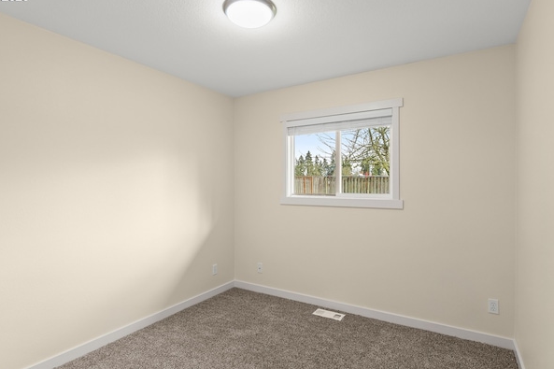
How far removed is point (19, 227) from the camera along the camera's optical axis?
2.16 m

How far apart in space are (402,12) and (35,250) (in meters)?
3.00

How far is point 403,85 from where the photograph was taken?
2907 mm

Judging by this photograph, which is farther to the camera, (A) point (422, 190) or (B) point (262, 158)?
(B) point (262, 158)

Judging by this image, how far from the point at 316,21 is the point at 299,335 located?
8.31 feet

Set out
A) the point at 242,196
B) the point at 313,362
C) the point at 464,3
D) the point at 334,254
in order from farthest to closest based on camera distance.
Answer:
the point at 242,196 → the point at 334,254 → the point at 313,362 → the point at 464,3

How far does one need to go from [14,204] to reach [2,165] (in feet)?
0.86

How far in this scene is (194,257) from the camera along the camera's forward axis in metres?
3.53

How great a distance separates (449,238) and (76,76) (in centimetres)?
336

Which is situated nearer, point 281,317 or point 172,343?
point 172,343

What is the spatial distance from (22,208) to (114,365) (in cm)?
130

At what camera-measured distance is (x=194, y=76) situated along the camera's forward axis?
129 inches

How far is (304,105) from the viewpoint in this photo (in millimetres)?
3510

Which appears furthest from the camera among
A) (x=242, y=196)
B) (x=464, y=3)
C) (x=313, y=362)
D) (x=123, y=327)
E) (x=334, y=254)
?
(x=242, y=196)

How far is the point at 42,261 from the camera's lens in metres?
2.27

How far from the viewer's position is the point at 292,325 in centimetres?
292

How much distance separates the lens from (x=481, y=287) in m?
2.55

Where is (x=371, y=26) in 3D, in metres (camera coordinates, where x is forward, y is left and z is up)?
(2.22, -0.68, 1.13)

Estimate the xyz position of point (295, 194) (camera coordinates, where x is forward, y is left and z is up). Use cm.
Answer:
(375, -23, -13)

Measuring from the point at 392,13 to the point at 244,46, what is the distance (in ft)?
3.80

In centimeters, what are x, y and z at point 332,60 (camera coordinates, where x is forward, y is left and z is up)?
(283, -50, 113)

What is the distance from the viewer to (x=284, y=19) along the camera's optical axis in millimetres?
2137

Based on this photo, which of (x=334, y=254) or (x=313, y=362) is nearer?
(x=313, y=362)
